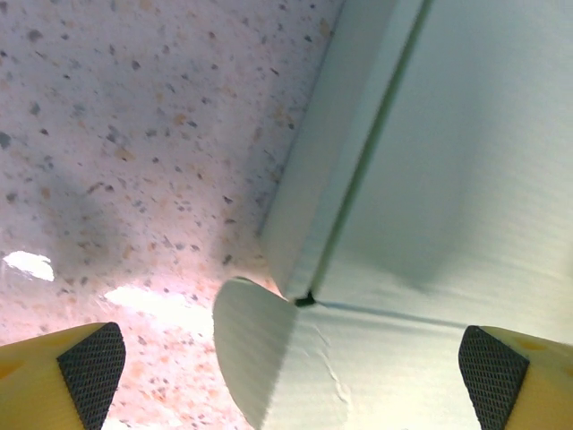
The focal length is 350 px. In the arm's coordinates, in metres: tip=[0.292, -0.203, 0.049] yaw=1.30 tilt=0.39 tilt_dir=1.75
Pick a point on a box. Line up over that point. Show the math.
Box: pixel (430, 179)
Going straight down, the gripper lands at: (291, 342)
Offset right in the picture: about 0.040 m
Offset up in the picture: about 0.041 m
Picture right, in the arm's axes = (cos(yaw), sin(yaw)) = (cos(1.30), sin(1.30)) = (0.267, 0.964)
Picture up, in the arm's axes = (-sin(yaw), cos(yaw)) = (-0.964, 0.267)
Move = offset right * picture right + offset up * picture up = 0.040 * (0.267, 0.964) + 0.041 * (-0.964, 0.267) = (-0.029, 0.050) m
New position = tip + move = (0.292, -0.203) + (-0.029, 0.050) = (0.263, -0.153) m
Length of the move = sqrt((-0.029)^2 + 0.050^2) = 0.058 m
Lined up before the move (within 0.02 m)? 0.058 >= 0.02, so no
